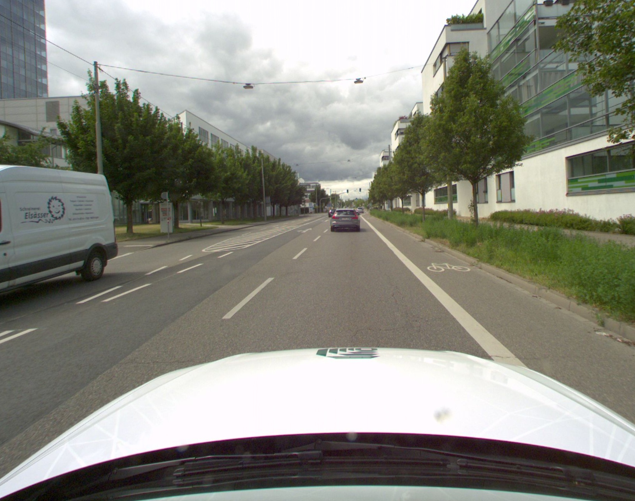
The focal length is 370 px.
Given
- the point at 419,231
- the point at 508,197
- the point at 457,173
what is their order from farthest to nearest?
the point at 508,197 → the point at 419,231 → the point at 457,173

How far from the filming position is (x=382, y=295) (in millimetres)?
6321

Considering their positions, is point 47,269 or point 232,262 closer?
point 47,269

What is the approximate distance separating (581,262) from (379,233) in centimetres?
1566

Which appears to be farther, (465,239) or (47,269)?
(465,239)

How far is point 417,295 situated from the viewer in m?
6.30

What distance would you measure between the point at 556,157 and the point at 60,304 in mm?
23499

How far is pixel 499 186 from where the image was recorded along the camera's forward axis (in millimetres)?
29451

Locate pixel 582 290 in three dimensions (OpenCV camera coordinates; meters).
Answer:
(3.80, 0.56, 5.19)

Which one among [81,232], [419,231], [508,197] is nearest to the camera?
[81,232]

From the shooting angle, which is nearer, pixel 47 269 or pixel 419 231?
pixel 47 269

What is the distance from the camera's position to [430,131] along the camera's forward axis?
1446 centimetres

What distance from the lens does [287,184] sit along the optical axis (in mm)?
67410

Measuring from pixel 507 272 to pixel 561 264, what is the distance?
4.81 feet

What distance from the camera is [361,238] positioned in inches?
672

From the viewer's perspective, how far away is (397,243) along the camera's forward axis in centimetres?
1474

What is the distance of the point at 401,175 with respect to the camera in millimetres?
24621

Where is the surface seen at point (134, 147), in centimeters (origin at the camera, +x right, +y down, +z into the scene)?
(-1144, -646, 2363)

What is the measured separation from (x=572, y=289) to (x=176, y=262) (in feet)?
35.1

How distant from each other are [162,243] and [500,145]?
17808 mm

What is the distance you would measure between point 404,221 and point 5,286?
22795 mm

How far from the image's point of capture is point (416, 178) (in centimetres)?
2425

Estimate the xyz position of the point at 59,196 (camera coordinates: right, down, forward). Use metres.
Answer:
(-5.69, -1.22, 8.57)
